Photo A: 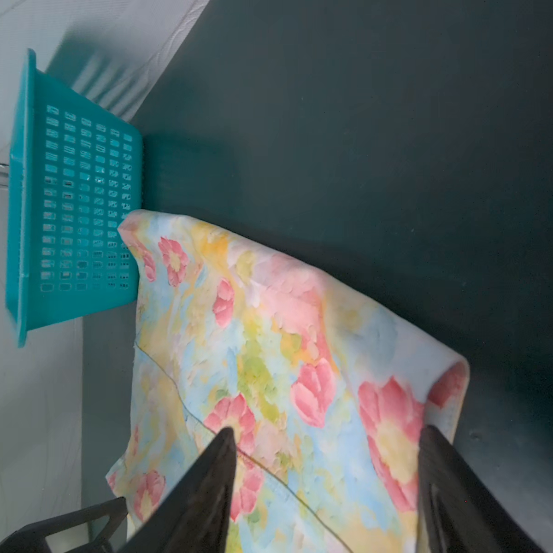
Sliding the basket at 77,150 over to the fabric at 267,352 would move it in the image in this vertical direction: down.
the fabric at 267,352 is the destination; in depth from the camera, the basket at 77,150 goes closer
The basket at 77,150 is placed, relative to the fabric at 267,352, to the left in this shot.
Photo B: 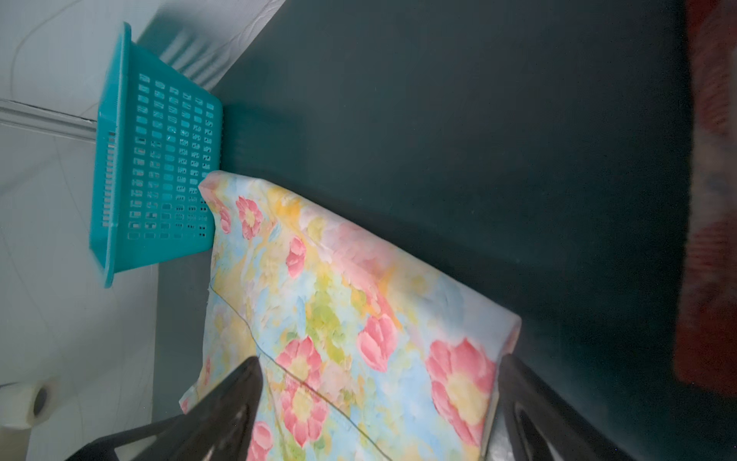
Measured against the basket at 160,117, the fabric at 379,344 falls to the right in the image.
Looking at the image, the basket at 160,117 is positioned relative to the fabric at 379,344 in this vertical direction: up.
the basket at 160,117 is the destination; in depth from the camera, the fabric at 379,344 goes farther
